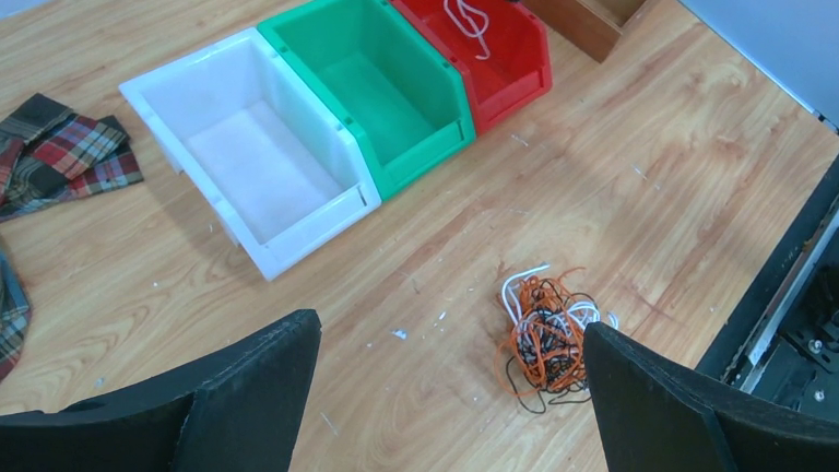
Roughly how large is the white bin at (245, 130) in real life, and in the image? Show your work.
Actual size: about 18.6 cm
Opposite edges: (194, 52), (324, 241)
Apparent size = sqrt((324 - 194)^2 + (241 - 52)^2) = 229 px
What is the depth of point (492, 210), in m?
0.481
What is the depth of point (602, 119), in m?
0.555
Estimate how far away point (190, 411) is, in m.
0.078
